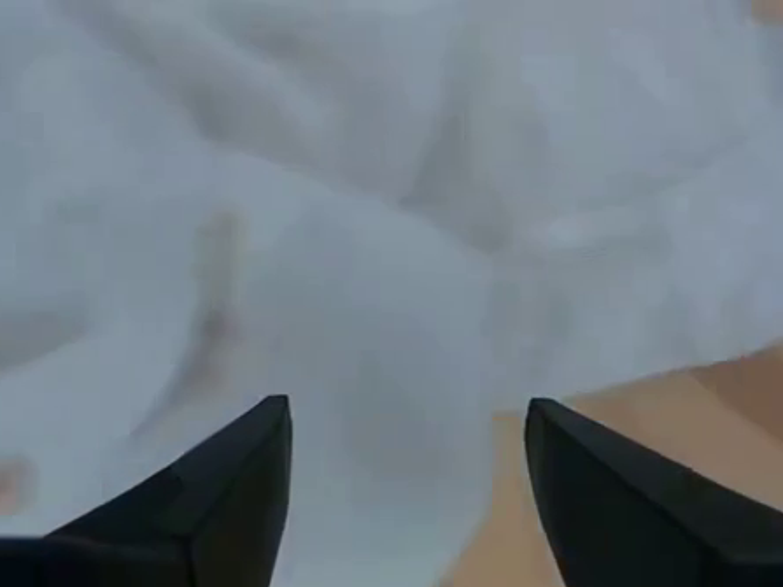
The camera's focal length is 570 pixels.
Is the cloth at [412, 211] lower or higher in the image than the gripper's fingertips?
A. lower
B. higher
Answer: B
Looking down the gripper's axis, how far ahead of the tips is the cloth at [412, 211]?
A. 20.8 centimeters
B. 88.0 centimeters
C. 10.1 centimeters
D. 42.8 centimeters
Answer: C
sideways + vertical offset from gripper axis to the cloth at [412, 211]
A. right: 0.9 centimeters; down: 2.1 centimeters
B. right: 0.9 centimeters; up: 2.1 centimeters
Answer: B
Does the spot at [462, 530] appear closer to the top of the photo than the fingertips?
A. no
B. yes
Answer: A
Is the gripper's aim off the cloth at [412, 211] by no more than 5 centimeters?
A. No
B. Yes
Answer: B
